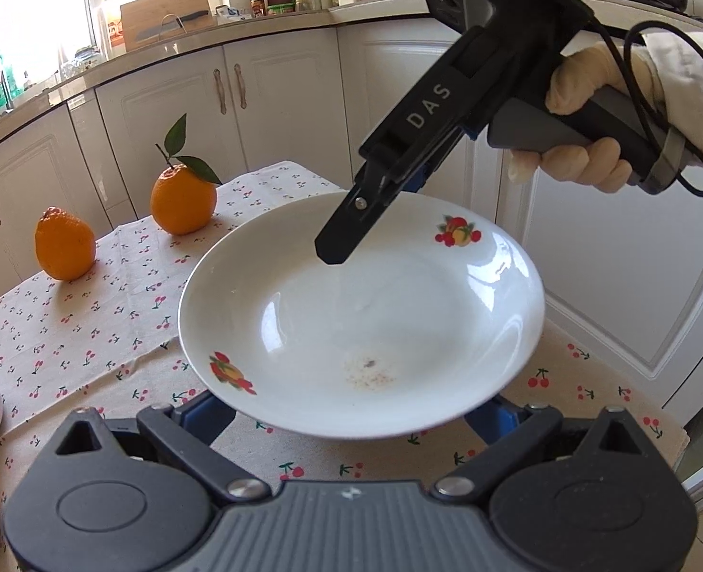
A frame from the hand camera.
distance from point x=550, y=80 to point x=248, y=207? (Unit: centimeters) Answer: 36.8
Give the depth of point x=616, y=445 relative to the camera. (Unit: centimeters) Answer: 6.7
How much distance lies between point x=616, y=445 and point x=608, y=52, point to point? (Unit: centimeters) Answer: 18.2
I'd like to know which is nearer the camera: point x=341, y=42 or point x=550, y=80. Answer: point x=550, y=80
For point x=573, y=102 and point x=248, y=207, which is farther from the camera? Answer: point x=248, y=207
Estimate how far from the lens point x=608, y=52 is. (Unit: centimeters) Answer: 11.6
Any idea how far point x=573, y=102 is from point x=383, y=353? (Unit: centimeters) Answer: 15.8
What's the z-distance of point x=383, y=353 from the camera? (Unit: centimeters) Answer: 16.8
